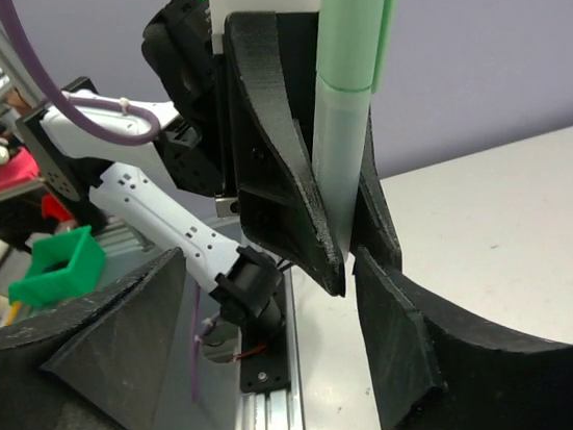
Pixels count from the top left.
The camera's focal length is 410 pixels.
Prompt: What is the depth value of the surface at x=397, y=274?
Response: The distance from the camera to the surface at x=397, y=274 is 4.6in.

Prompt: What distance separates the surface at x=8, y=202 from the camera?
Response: The depth of the surface at x=8, y=202 is 51.8in.

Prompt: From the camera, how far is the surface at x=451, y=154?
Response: The camera is separated from the surface at x=451, y=154 by 30.8in.

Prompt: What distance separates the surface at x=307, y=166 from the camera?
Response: Seen from the camera, the surface at x=307, y=166 lies at a depth of 6.0in.

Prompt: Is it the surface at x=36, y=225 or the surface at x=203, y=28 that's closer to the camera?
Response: Of the two, the surface at x=36, y=225 and the surface at x=203, y=28, the one nearest the camera is the surface at x=203, y=28.

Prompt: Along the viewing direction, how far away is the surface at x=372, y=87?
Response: The surface at x=372, y=87 is at a depth of 4.9in.

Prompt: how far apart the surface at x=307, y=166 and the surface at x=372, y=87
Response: The Euclidean distance from the surface at x=307, y=166 to the surface at x=372, y=87 measures 1.6in.

